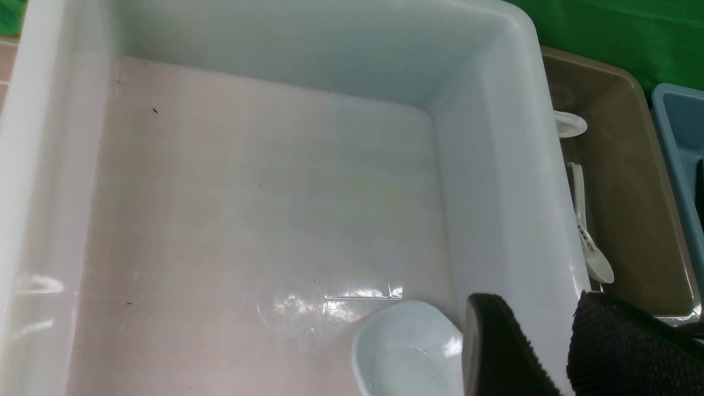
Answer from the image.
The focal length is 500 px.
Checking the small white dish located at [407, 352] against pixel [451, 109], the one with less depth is the small white dish located at [407, 352].
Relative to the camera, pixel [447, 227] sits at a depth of 51.8 centimeters.
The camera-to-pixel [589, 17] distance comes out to 52.9 centimeters.
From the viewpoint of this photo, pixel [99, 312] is 38.1 centimeters away.
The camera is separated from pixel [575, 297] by 37.4 centimeters.
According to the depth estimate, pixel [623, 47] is 56.7 centimeters from the camera.
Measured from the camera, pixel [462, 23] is 44.8 centimeters away.
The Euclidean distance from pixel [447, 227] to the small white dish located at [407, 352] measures 13.7 centimeters.
